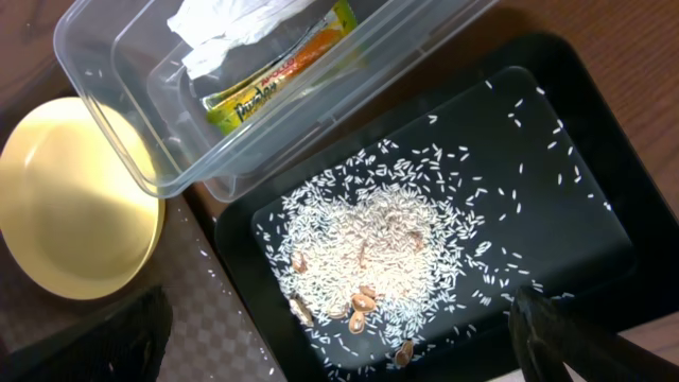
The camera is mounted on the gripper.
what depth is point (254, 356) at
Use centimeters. about 30.0 centimeters
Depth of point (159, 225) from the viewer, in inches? about 12.1 inches
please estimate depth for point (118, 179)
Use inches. about 12.7 inches
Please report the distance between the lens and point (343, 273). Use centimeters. about 27.7 centimeters
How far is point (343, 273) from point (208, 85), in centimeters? about 18.5 centimeters
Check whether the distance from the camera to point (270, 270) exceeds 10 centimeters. yes
